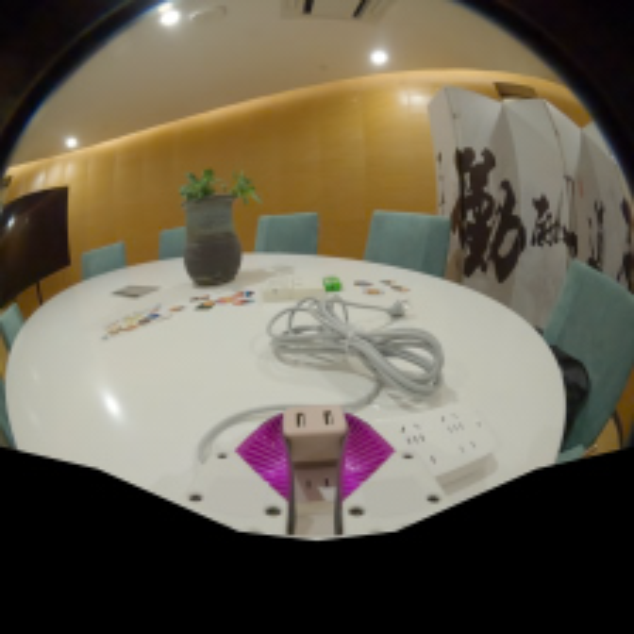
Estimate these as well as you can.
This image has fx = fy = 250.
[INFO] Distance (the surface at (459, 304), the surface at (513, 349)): 0.222 metres.
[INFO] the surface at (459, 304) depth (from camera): 0.534 metres.
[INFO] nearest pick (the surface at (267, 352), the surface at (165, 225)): The surface at (267, 352).
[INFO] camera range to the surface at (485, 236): 1.085 metres.
